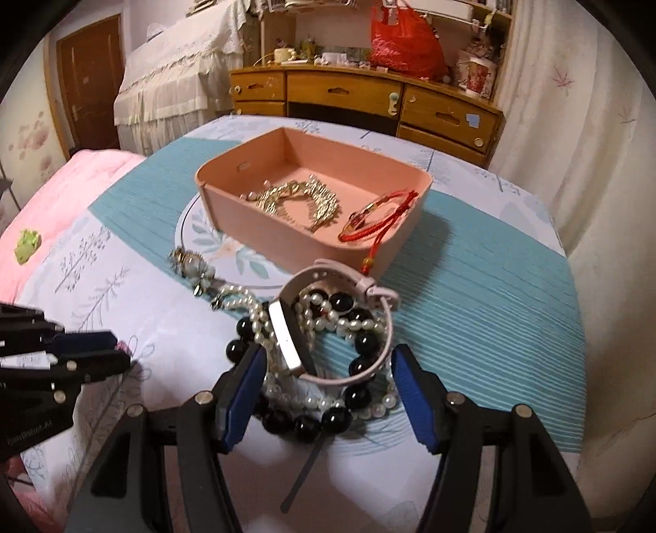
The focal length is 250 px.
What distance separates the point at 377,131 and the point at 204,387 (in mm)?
987

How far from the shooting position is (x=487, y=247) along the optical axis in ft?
0.672

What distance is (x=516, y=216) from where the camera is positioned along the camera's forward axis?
247mm

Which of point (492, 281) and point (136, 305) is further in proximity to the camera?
point (492, 281)

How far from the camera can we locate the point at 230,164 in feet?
0.690

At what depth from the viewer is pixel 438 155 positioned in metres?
0.326

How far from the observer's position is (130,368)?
124 mm

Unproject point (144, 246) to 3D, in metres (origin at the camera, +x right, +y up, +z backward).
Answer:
(-0.178, 0.035, -0.192)

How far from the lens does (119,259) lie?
0.595 feet

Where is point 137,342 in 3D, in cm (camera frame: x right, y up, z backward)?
(-13.6, -4.3, -13.6)

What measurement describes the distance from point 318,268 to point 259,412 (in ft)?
0.277

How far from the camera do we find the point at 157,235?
20.0 centimetres

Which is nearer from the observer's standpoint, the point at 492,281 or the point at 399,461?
the point at 399,461

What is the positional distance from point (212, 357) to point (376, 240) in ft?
0.388

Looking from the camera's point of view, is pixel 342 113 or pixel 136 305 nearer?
pixel 136 305

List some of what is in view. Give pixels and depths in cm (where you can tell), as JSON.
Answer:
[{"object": "peach tray", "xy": [254, 221], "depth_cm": 15.9}, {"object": "red cord bracelet", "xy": [381, 213]}]

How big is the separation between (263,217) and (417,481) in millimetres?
180

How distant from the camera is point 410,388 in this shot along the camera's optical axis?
87 millimetres
